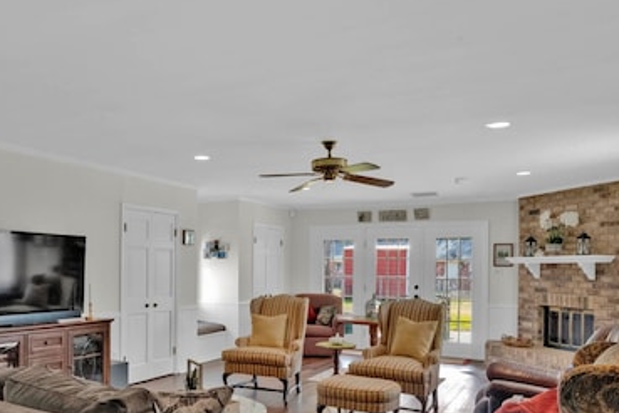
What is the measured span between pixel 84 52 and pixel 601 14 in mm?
2285

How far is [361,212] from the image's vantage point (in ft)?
31.8

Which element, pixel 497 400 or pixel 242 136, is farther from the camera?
pixel 242 136

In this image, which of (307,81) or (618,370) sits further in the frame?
(307,81)

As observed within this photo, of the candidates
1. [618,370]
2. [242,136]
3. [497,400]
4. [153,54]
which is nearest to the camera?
[618,370]

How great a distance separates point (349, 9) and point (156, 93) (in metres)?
1.49

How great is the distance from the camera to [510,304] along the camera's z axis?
27.9 feet

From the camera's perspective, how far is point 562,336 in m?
7.60

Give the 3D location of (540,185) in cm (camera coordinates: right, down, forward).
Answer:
(278, -22, 745)

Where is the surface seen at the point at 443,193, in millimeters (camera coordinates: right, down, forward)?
(1784, -144, 8118)

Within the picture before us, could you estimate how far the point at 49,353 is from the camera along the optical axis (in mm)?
4578

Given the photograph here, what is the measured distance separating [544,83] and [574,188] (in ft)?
15.1

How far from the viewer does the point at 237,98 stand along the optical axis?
3612mm

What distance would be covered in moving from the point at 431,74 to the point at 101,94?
75.7 inches

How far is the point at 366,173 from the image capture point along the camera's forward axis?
20.8 ft

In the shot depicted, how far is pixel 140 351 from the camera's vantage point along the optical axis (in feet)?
20.4

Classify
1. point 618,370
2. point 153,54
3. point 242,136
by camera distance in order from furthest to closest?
point 242,136, point 153,54, point 618,370

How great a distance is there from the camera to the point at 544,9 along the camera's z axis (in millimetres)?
2519

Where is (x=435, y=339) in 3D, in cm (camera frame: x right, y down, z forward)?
(113, 123, 532)

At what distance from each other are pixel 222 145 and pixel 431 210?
5.08m

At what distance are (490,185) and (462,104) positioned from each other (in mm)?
3811

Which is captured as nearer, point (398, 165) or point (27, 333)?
point (27, 333)

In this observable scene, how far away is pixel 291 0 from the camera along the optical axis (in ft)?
7.75
